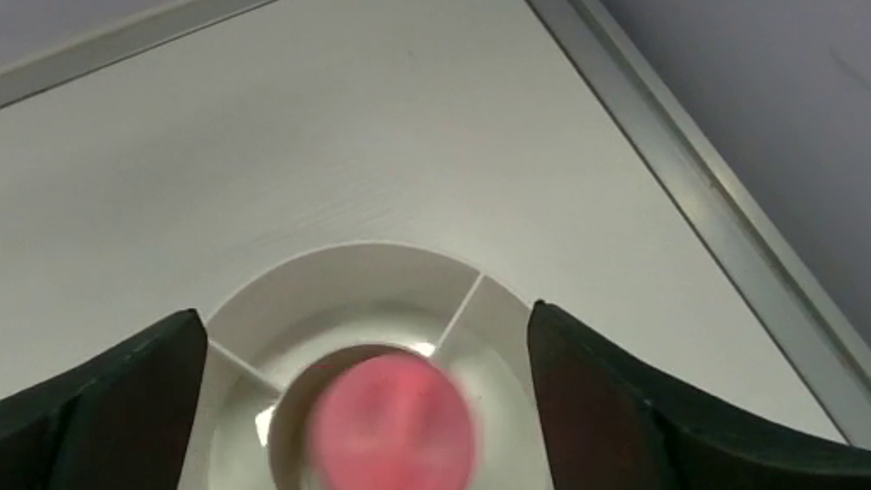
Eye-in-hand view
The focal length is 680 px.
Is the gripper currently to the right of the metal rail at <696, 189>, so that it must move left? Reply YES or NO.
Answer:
NO
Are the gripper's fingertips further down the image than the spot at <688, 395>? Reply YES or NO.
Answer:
NO.
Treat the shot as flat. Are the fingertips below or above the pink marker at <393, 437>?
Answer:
Above.
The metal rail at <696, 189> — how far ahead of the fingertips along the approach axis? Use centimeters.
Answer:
Approximately 18.2 centimeters.
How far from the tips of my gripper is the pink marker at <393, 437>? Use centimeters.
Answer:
approx 3.1 centimeters
